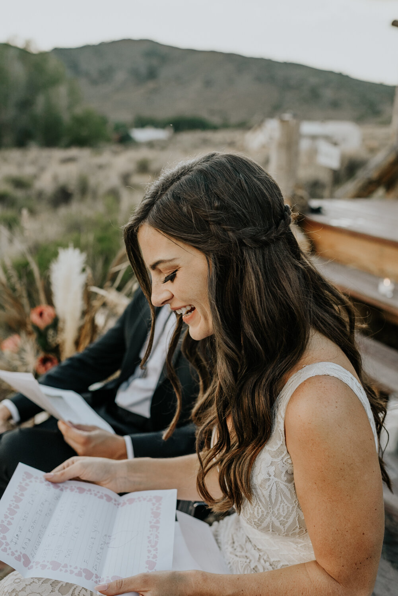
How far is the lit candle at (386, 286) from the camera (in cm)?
306.6
